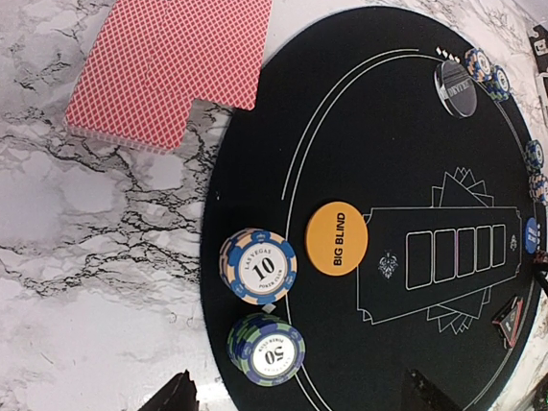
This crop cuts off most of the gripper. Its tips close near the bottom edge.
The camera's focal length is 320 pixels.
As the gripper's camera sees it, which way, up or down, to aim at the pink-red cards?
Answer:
up
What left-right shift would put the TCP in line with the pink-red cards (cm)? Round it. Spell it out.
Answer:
seven centimetres left
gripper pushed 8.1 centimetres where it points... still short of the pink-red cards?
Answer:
yes
